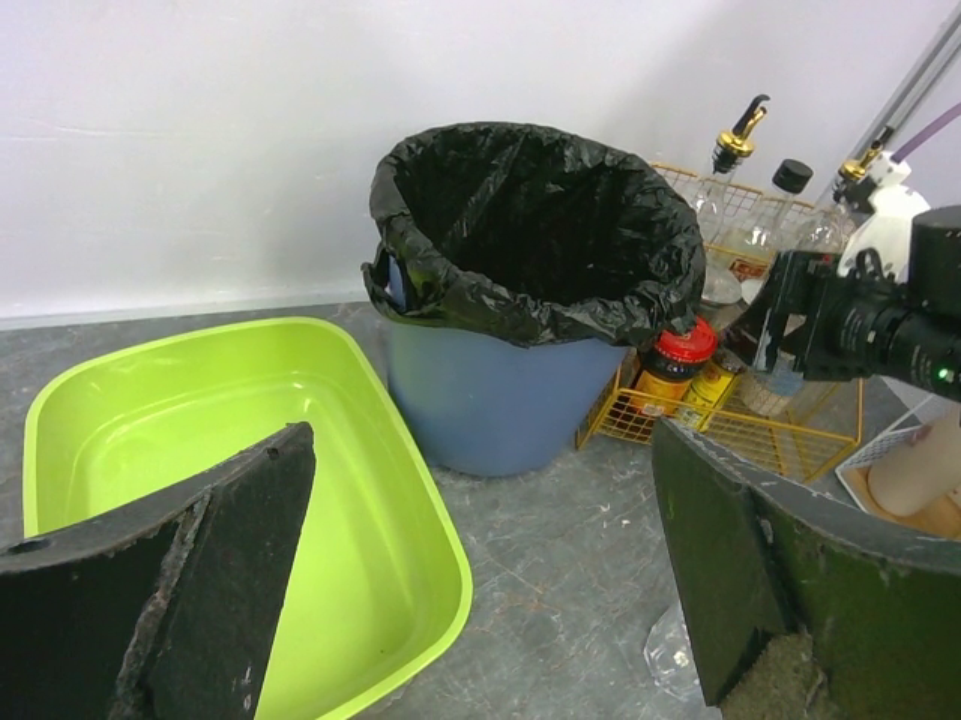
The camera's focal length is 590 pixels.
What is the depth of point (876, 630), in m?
0.062
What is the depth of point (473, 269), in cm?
59.9
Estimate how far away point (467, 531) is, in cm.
56.1
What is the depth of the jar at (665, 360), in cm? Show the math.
Actual size ≈ 4.6 cm
Edges: (650, 351), (691, 378)
Size in pixels = sqrt((691 - 650)^2 + (378 - 351)^2) = 49 px
Depth = focal length * actual size / size in pixels = 590 * 4.6 / 49 = 55.4 cm
